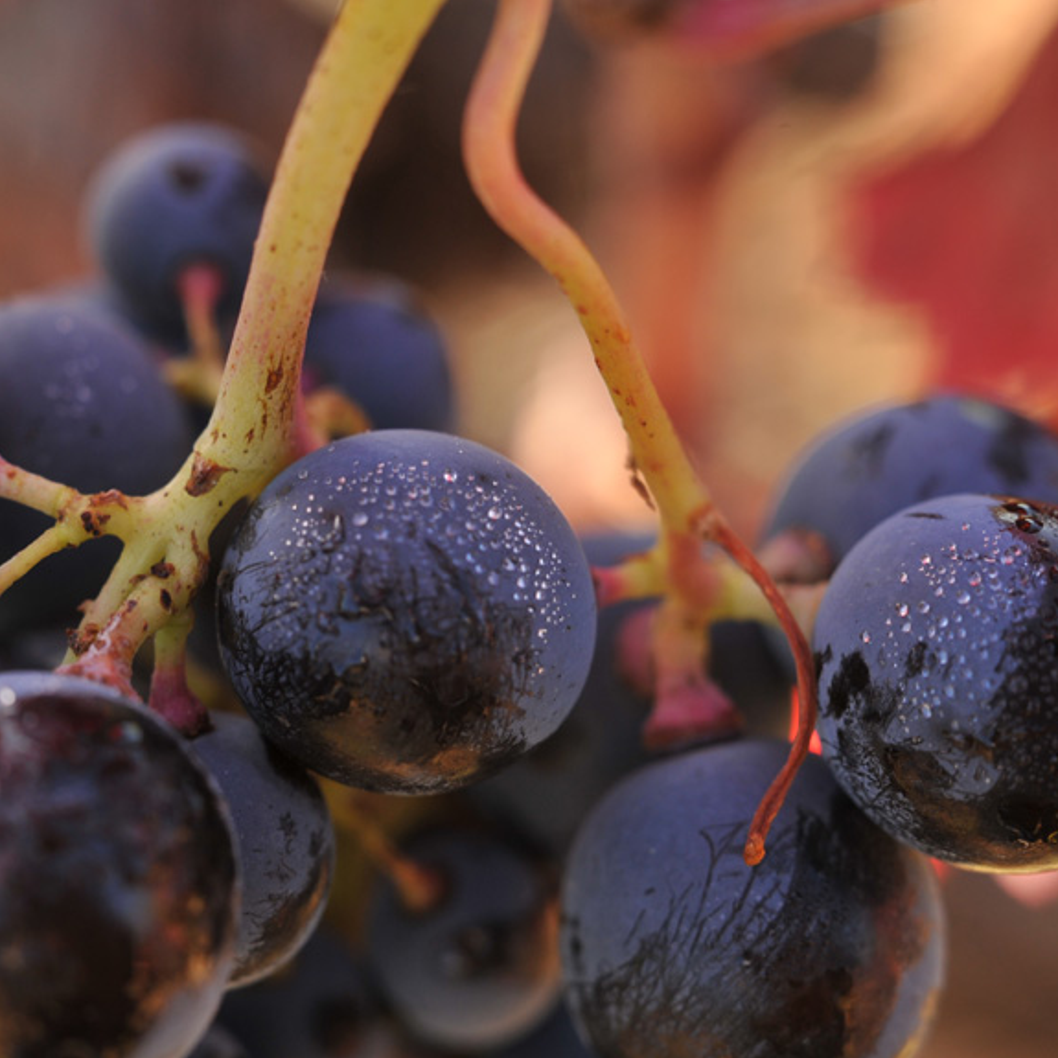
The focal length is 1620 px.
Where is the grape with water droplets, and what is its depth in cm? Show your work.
Location: (405, 611)
Edge pixels: (221, 584), (593, 637)
Apparent size = sqrt((593 - 221)^2 + (637 - 584)^2) = 376 px
Actual size: about 1.2 cm
Depth = focal length * actual size / apparent size = 1620 * 1.2 / 376 = 5.2 cm
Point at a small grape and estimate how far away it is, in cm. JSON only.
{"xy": [935, 468], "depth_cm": 6.9}
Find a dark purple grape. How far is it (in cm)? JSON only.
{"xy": [28, 902], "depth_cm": 4.6}
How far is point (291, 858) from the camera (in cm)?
5.8
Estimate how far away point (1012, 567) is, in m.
0.06
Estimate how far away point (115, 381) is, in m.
0.07
